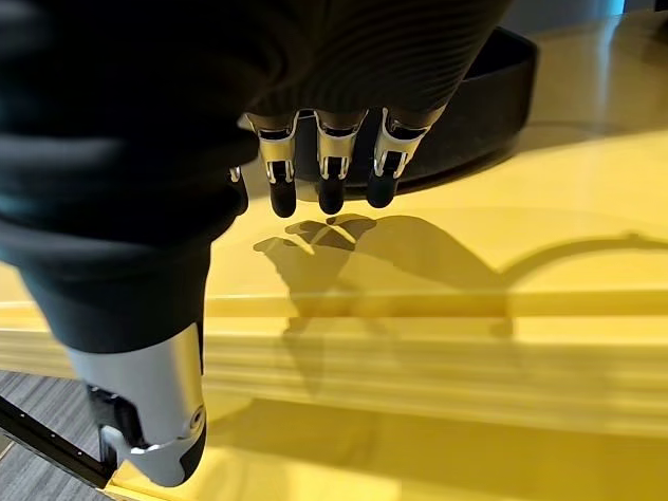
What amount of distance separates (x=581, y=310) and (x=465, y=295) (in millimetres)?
31

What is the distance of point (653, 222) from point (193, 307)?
0.145 metres

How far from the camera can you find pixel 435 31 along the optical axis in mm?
65

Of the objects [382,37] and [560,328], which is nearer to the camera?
[382,37]

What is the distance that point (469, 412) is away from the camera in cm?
11.0

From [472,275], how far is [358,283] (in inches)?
1.51

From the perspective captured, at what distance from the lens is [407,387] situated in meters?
0.113

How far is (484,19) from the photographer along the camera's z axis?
6.5 centimetres

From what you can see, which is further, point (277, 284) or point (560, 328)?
point (277, 284)

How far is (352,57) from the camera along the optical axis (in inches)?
2.67

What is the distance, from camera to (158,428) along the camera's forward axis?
0.069 metres

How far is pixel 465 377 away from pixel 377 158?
3.24 inches

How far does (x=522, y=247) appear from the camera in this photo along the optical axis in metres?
0.116

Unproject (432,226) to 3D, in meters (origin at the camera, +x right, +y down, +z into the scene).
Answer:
(0.042, -0.010, 0.144)

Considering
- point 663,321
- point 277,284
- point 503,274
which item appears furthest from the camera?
point 277,284

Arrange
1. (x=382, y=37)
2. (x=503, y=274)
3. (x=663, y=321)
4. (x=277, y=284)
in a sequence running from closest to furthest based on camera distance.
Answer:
(x=382, y=37)
(x=663, y=321)
(x=503, y=274)
(x=277, y=284)

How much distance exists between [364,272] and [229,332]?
5.7 cm

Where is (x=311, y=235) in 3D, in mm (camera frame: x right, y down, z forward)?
(-11, -8, 166)

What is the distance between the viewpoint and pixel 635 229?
0.115 m

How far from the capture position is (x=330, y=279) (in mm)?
130

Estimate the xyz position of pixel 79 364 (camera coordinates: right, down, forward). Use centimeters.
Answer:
(-4.8, 2.1, 6.0)

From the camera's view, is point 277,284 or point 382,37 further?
point 277,284

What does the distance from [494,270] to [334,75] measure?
78 mm
